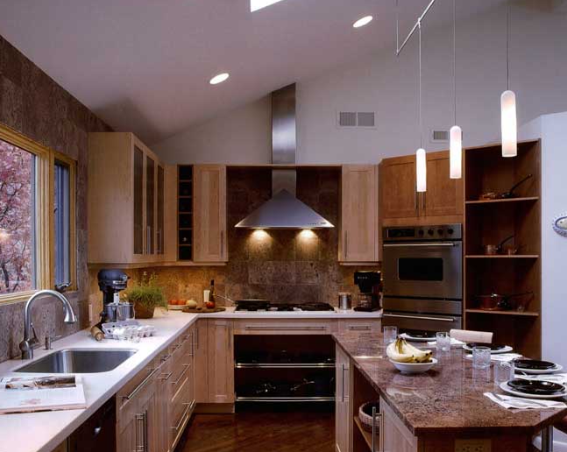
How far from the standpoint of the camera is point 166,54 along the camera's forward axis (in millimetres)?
3245

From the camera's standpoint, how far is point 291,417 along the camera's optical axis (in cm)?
425

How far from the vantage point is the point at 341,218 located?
488cm

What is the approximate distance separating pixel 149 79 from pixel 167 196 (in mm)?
1429

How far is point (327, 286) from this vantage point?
5089 millimetres

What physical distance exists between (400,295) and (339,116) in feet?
6.51

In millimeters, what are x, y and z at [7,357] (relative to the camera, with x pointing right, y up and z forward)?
(-1356, -649, 2336)

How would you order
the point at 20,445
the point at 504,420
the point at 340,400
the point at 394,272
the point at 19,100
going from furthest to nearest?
the point at 394,272 > the point at 340,400 > the point at 19,100 > the point at 504,420 > the point at 20,445

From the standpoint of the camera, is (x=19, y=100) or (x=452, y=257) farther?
(x=452, y=257)

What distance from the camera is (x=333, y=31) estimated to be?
4278mm

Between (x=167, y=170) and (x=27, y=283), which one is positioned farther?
(x=167, y=170)

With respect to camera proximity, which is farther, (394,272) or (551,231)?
(394,272)

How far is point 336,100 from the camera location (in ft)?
17.2

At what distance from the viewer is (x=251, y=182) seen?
5.17 meters

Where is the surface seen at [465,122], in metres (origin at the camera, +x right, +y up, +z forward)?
(1.90, 1.07, 5.21)

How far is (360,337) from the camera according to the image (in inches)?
125

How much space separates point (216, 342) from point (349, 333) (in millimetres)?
1472

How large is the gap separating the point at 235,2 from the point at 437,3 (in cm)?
253

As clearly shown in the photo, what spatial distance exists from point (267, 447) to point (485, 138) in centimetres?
376

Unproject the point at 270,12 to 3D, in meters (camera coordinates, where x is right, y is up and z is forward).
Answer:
(-0.09, 1.41, 3.37)

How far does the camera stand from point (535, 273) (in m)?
3.98

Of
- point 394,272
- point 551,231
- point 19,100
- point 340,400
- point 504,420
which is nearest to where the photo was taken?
point 504,420

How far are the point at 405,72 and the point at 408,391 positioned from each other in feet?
13.5
